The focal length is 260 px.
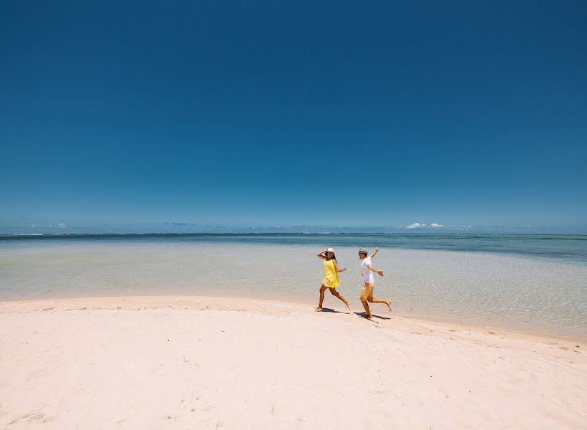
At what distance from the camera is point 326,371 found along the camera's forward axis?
4984 mm

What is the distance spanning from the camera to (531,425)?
148 inches

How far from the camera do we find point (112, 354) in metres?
5.44

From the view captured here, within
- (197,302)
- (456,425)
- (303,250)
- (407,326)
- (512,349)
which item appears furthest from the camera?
(303,250)

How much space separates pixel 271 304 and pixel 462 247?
42.5m

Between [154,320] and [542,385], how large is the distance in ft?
29.6

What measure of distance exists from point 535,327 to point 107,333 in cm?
1257

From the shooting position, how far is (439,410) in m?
3.99

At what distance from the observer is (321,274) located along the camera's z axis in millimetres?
18031

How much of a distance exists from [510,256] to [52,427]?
35482mm

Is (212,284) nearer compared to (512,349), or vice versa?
(512,349)

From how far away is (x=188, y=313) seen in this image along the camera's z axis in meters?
8.59

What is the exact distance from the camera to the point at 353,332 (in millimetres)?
7156

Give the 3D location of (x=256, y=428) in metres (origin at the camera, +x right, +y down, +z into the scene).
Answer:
(-0.50, 2.86, 3.56)

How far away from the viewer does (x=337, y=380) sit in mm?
4688

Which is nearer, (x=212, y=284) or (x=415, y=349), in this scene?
(x=415, y=349)

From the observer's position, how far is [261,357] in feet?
18.0

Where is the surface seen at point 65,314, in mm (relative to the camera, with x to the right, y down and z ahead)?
(-7296, 3173, 8461)

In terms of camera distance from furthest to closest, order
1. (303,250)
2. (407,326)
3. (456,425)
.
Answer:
(303,250) → (407,326) → (456,425)

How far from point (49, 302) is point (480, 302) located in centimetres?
1785

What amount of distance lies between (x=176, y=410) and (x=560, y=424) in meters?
5.57

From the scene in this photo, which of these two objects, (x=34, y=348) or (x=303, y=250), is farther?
(x=303, y=250)

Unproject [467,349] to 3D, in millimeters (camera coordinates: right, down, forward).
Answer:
(4108, 3163, 6230)
